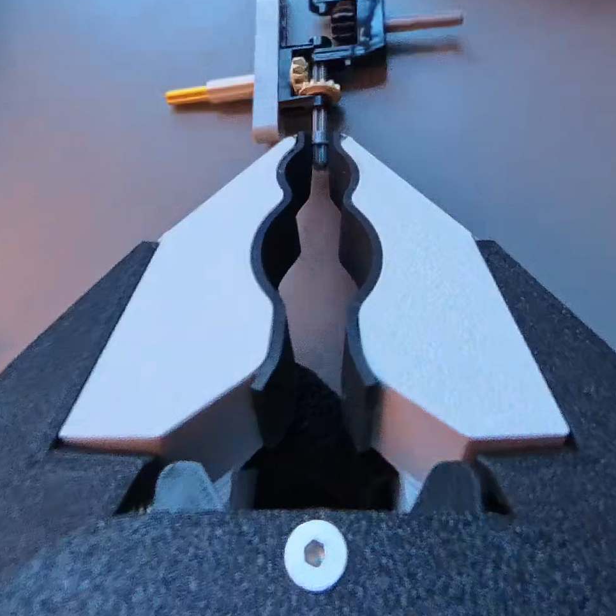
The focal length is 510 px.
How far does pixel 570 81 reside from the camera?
0.136 m

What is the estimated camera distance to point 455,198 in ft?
0.465

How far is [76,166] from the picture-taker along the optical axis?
16.7cm

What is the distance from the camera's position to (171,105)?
6.28 inches

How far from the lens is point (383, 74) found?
5.79 inches

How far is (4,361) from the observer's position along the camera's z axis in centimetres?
16.7

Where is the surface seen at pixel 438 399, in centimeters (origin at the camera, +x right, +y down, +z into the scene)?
(1.8, 1.1, 7.2)

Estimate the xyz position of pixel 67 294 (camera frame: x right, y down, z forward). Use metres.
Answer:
(-0.074, -0.007, 0.164)

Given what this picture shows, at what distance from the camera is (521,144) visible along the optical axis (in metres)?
0.139

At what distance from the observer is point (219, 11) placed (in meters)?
0.159

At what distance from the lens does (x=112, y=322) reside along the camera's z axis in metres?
0.083

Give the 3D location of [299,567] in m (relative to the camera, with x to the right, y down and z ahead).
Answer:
(-0.001, 0.023, 0.056)
